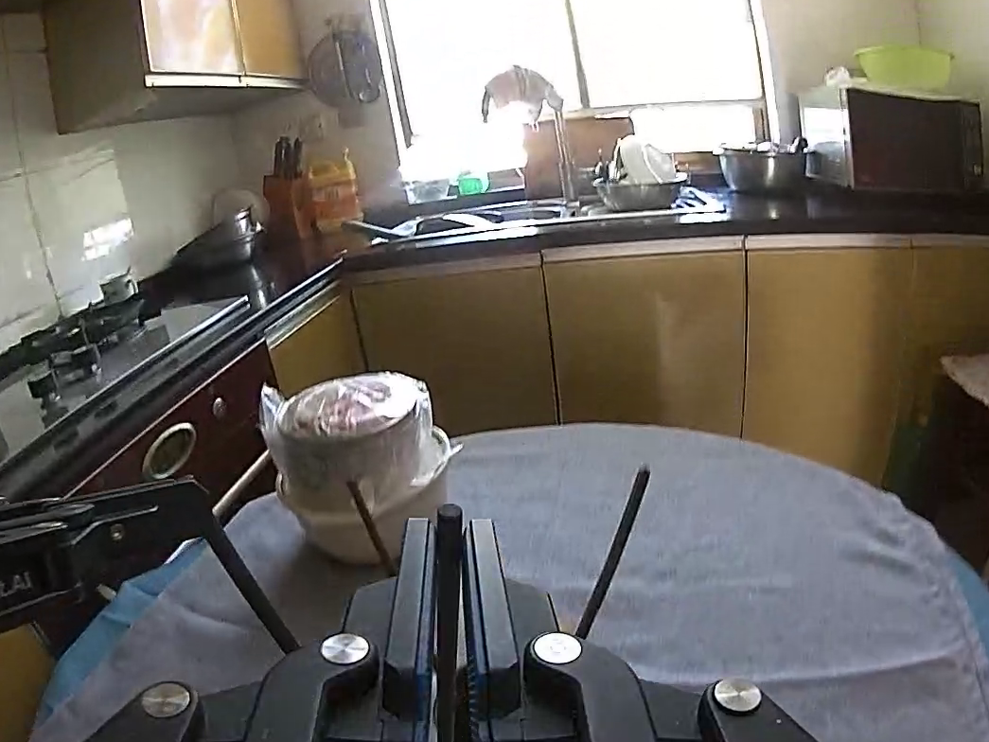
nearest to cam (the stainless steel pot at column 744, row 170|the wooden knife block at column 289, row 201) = The stainless steel pot.
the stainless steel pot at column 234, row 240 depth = 1.446 m.
